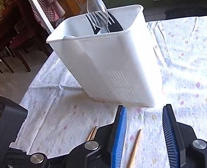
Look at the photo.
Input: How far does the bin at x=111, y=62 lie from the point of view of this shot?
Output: 230 mm
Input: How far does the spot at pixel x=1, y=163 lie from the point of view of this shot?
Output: 157 mm
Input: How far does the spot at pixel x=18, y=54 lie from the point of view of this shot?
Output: 2063 mm
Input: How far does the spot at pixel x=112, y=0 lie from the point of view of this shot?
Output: 1839 mm
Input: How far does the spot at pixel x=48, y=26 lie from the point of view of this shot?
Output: 1183 mm
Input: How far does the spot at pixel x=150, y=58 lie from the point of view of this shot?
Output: 237 mm
